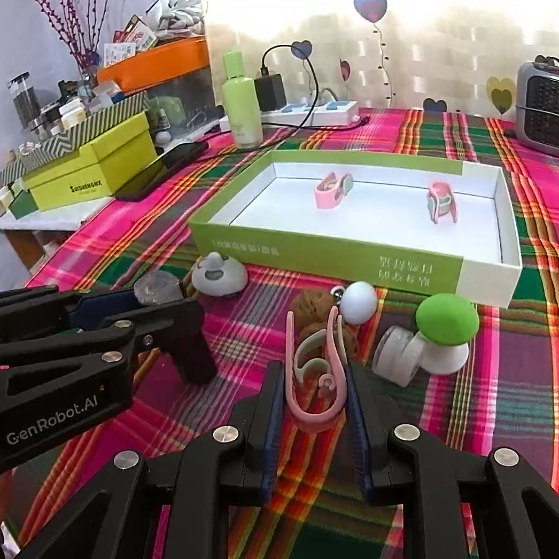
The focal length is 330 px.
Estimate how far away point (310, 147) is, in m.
0.41
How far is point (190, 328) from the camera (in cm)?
14.9
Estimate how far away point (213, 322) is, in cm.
21.6
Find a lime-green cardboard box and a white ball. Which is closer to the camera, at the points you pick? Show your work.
Lime-green cardboard box: pixel (98, 169), depth ≈ 41.3 cm
White ball: pixel (359, 299), depth ≈ 18.4 cm
Compare the depths: 18.4 < 41.3
Closer: white ball
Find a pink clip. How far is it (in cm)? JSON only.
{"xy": [440, 195], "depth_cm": 26.0}
